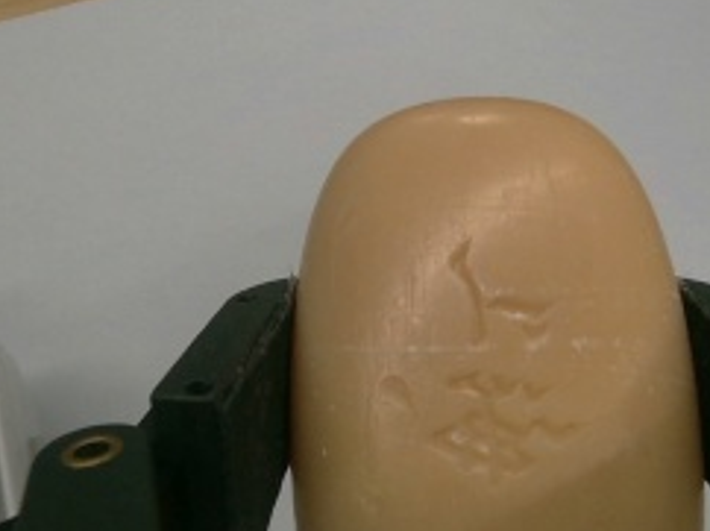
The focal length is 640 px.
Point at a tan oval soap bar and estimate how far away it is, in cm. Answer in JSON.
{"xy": [497, 456], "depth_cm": 7.6}
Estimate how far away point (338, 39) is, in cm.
32.9
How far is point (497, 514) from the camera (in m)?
0.074
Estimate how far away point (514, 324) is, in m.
0.081
